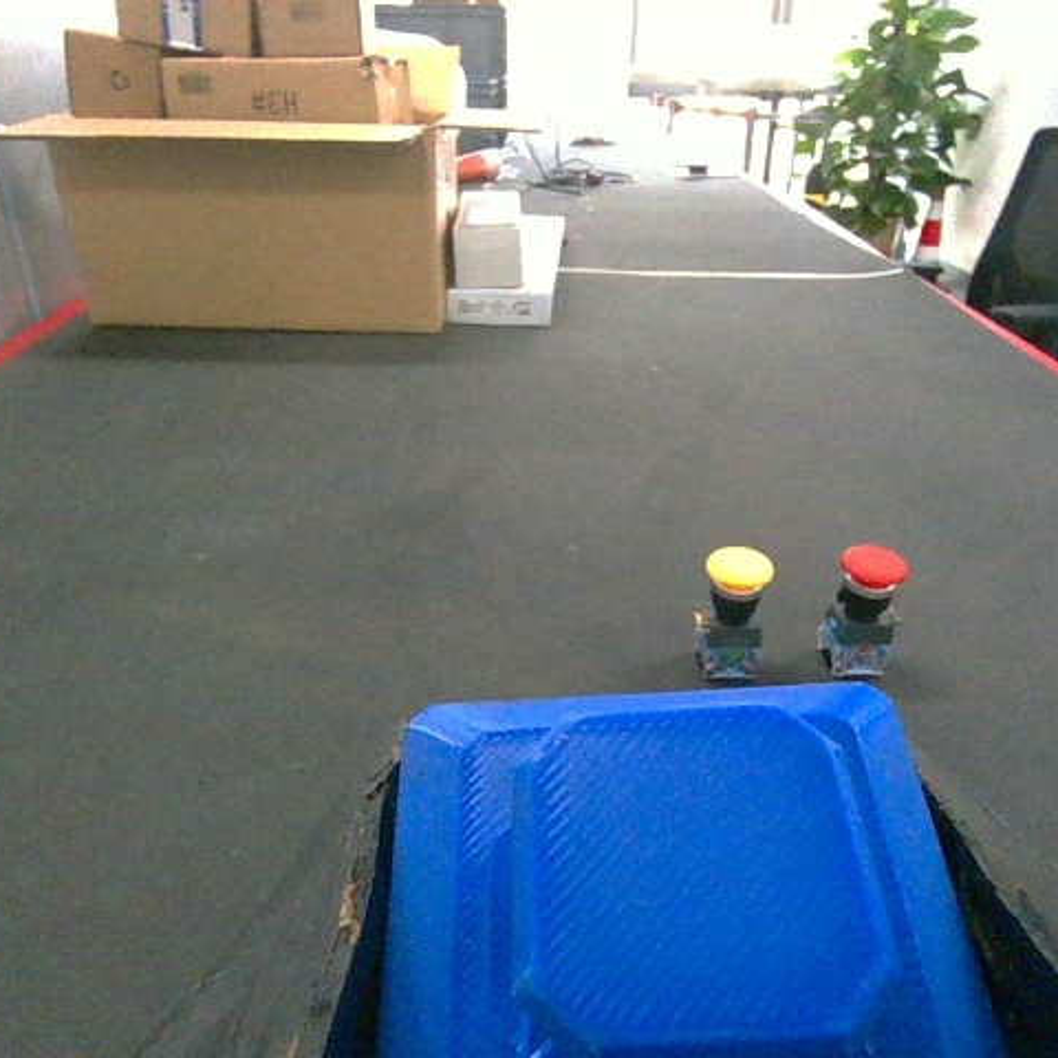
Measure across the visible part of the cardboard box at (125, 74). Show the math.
Actual span ≈ 10.5 cm
Edges: (67, 74), (159, 74)
Apparent span = 159 - 67 = 92 px
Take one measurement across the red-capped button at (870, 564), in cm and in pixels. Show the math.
Actual span ≈ 3.4 cm
Edges: (853, 547), (893, 587)
Apparent span = sqrt((893 - 853)^2 + (587 - 547)^2) = 57 px
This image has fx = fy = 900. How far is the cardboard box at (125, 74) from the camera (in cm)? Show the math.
Depth = focal length * actual span / apparent span = 900 * 10.5 / 92 = 102.7 cm
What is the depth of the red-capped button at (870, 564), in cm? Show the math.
Depth = focal length * actual span / apparent span = 900 * 3.4 / 57 = 53.7 cm
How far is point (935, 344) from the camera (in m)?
1.176
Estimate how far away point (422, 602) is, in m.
0.626
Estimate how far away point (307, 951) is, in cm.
6.5
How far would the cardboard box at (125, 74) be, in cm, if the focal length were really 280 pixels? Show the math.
Depth = focal length * actual span / apparent span = 280 * 10.5 / 92 = 32.0 cm
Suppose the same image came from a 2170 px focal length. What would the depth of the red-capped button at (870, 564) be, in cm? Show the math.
Depth = focal length * actual span / apparent span = 2170 * 3.4 / 57 = 129.4 cm
